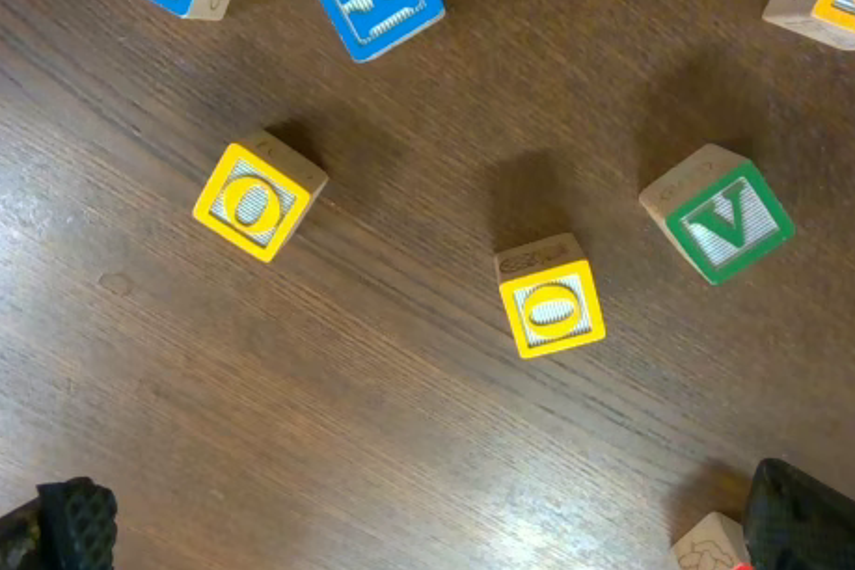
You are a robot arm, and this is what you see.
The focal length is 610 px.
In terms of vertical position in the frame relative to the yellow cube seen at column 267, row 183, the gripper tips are further down.
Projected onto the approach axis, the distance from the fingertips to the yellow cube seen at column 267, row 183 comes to 119 millimeters.
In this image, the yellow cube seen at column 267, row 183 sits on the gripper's left.
